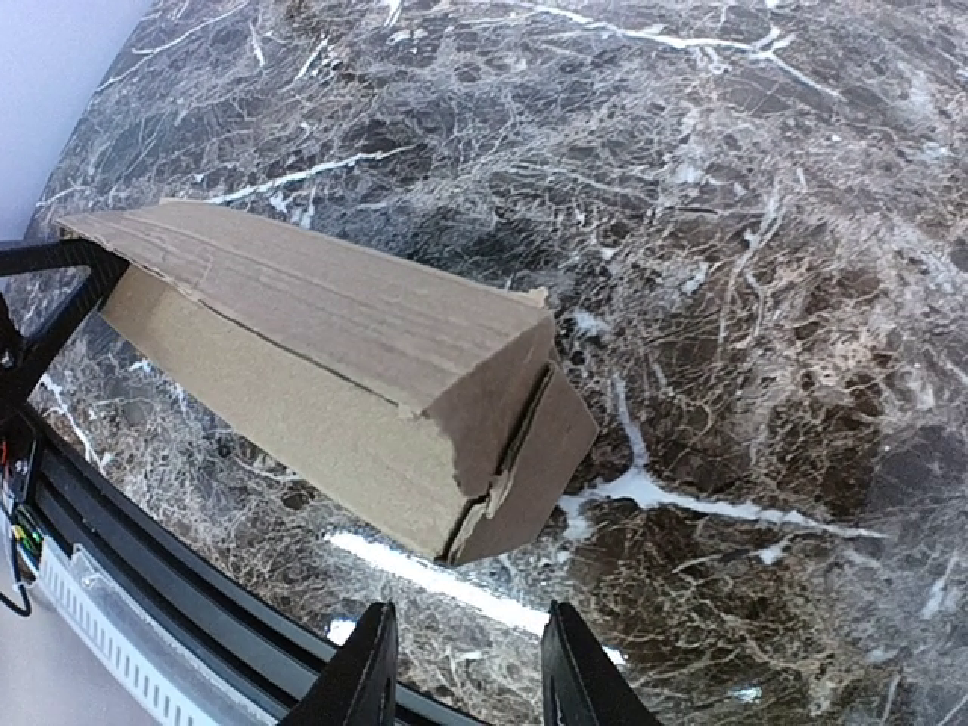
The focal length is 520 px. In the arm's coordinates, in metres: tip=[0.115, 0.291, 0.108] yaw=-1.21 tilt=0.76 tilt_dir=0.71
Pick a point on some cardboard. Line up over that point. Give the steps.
Cardboard: pixel (395, 378)
Going straight down, the gripper lands at: (554, 566)
Error right in the picture ≈ -0.008 m
Error up in the picture ≈ 0.048 m
Picture right, in the arm's axes = (cos(yaw), sin(yaw)) = (cos(-1.21), sin(-1.21)) = (0.353, -0.936)
Picture up, in the arm's axes = (-sin(yaw), cos(yaw)) = (0.936, 0.353)
Move = error right × picture right + error up × picture up = -0.008 × (0.353, -0.936) + 0.048 × (0.936, 0.353) = (0.042, 0.024) m
Target = tip + move = (0.115, 0.291) + (0.042, 0.024) = (0.157, 0.315) m
Distance to move = √(0.042² + 0.024²) = 0.048 m
Lined up before moving (within 0.02 m)? 0.048 ≥ 0.02, so no
